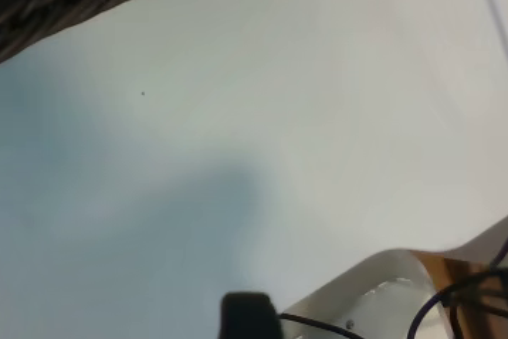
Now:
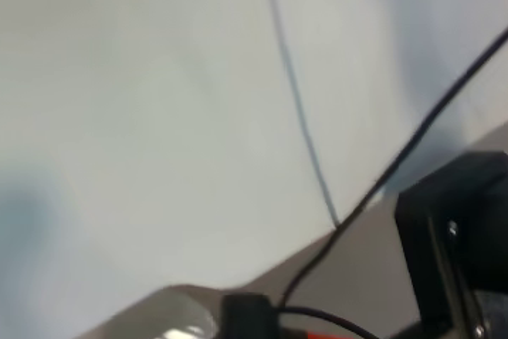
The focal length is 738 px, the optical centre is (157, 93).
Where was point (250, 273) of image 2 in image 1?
[470, 233]
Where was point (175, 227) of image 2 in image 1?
[384, 194]
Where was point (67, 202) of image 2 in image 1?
[276, 176]
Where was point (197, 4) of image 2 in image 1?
out of view
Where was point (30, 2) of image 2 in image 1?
out of view
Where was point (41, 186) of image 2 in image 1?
[251, 164]
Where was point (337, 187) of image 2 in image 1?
out of view
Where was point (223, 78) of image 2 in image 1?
[426, 39]
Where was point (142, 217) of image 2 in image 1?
[350, 186]
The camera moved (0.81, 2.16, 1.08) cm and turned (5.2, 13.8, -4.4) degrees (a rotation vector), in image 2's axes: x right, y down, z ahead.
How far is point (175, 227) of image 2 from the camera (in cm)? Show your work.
Match in image 1: (384, 194)
Lens distortion: small
Corrected for the turn = (384, 194) rotated by (-5.2, -13.8, 4.4) degrees = (191, 268)
Parallax in y = 268 − 227 = 41 px
Pixels from centre = 268 − 93 = 175 px
Depth = (focal length × move down − pixels from centre × move ahead) ÷ parallax = (738 × 2.16 − 175 × 1.08) ÷ 41 = (1594.08 − 189) ÷ 41 = 1405.08 ÷ 41 = 34.3 cm
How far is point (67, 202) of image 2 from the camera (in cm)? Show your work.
Match in image 1: (276, 176)
Lens distortion: small
Corrected for the turn = (276, 176) rotated by (-5.2, -13.8, 4.4) degrees = (88, 246)
Parallax in y = 246 − 202 = 44 px
Pixels from centre = 246 − 93 = 153 px
Depth = (focal length × move down − pixels from centre × move ahead) ÷ parallax = (738 × 2.16 − 153 × 1.08) ÷ 44 = (1594.08 − 165.24) ÷ 44 = 1428.84 ÷ 44 = 32.5 cm
